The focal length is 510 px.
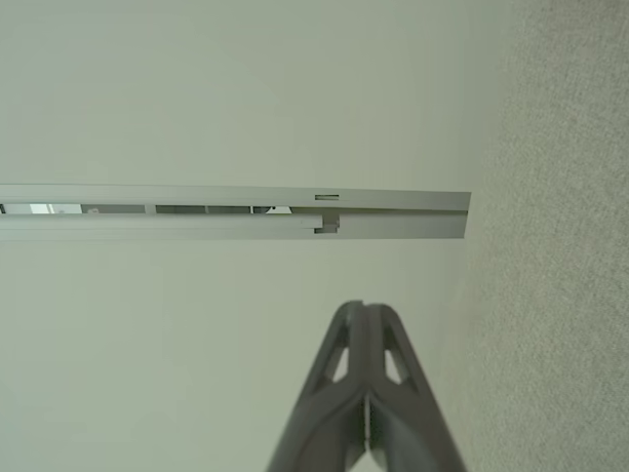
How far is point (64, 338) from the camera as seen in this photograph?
2.472 ft

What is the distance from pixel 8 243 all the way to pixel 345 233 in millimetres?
450

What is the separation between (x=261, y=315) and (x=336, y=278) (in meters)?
0.120

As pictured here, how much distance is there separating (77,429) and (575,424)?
2.719 feet

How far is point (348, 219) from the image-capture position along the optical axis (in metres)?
0.719

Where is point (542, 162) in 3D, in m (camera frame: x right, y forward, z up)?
(0.128, 0.279, 0.041)

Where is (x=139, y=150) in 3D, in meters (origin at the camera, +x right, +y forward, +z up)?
(-0.213, 0.647, 0.103)

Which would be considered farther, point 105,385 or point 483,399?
point 105,385

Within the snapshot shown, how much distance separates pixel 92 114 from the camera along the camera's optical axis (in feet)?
2.062

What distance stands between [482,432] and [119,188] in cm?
51.8

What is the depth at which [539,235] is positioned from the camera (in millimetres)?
276

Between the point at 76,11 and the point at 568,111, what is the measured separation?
1.750ft

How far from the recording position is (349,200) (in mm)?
698

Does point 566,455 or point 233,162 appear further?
point 233,162

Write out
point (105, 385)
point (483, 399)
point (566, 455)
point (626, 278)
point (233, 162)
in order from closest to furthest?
point (626, 278)
point (566, 455)
point (483, 399)
point (233, 162)
point (105, 385)

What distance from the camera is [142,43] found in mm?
591

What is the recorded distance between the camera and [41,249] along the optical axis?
2.279 ft

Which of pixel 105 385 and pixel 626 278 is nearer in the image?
pixel 626 278

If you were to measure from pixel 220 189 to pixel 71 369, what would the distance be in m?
0.381

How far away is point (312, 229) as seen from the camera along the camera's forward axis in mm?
714

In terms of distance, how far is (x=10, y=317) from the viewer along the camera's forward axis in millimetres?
746

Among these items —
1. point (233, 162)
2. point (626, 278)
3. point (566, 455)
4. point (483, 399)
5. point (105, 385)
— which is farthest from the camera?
point (105, 385)

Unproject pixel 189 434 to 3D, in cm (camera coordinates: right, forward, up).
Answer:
(-20.4, 82.2, -32.8)
